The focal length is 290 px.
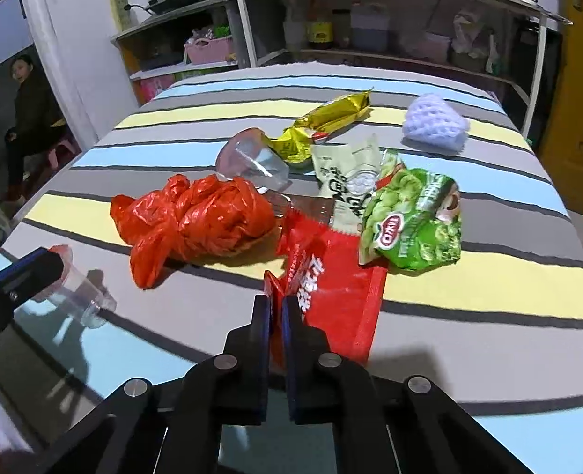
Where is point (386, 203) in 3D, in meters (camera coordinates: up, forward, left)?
(0.018, 0.153, -0.052)

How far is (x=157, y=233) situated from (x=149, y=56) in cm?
147.2

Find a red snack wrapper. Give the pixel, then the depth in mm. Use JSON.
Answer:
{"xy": [340, 298], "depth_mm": 147}

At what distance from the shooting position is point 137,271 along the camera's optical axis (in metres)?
0.157

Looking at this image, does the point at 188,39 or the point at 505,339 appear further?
the point at 188,39

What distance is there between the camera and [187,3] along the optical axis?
806 mm

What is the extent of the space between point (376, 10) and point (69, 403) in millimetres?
1312

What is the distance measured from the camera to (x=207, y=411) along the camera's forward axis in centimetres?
5.7

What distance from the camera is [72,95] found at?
0.931 meters

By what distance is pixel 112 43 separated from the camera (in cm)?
95.1

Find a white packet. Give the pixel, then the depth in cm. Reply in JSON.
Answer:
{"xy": [347, 181], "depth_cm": 20.3}

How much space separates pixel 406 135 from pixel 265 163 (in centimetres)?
13.3

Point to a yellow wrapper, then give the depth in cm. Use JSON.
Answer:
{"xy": [326, 120], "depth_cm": 25.1}

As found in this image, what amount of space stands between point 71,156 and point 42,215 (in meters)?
1.921

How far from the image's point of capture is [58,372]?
124 millimetres

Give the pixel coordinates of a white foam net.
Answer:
(434, 124)

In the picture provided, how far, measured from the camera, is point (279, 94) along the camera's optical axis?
353mm

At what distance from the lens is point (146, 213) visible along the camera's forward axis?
15.8cm

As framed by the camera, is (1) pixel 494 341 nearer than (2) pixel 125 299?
Yes

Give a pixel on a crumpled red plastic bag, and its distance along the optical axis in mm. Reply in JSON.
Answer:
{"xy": [200, 218], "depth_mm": 147}

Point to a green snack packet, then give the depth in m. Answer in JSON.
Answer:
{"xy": [413, 223], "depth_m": 0.143}

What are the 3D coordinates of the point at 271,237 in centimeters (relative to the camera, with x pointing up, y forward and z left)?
(0.0, 18.7, 1.3)

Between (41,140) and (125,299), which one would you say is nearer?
(125,299)
